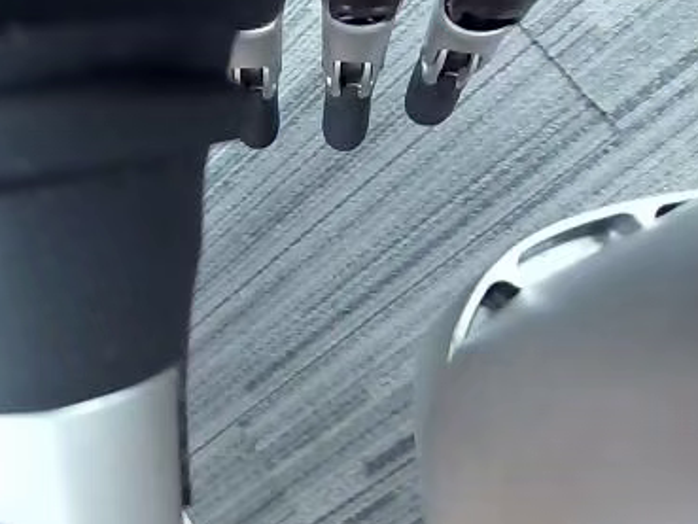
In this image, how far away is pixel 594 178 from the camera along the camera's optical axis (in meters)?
0.565

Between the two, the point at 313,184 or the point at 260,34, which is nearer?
the point at 260,34

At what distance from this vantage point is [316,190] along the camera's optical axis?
0.626 metres

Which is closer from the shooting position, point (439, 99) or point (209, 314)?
point (439, 99)

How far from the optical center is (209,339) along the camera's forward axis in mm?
645

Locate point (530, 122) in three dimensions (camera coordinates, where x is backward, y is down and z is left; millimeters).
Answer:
(-580, -133, -169)

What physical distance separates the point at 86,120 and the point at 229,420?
632 mm

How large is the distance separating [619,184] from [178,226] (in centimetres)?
57.3

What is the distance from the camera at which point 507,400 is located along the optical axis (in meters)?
0.140

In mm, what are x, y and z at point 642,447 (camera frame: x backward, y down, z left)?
(-112, 34, -52)

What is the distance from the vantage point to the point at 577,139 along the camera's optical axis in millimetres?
570

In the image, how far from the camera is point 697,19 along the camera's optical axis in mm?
556

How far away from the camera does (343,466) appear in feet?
1.975

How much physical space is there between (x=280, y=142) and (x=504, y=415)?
538 millimetres

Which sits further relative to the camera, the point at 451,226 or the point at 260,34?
the point at 451,226

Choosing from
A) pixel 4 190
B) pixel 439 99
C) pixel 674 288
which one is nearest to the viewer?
pixel 4 190

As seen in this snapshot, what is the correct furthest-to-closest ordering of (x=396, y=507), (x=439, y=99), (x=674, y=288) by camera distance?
(x=396, y=507), (x=439, y=99), (x=674, y=288)

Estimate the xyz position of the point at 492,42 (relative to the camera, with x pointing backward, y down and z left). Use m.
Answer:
(-0.151, -0.055, -0.035)

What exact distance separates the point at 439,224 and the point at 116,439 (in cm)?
55.9

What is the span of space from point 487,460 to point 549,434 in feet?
0.063

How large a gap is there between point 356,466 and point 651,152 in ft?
1.329

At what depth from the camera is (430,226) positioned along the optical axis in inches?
23.47

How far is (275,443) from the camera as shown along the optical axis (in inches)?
24.38
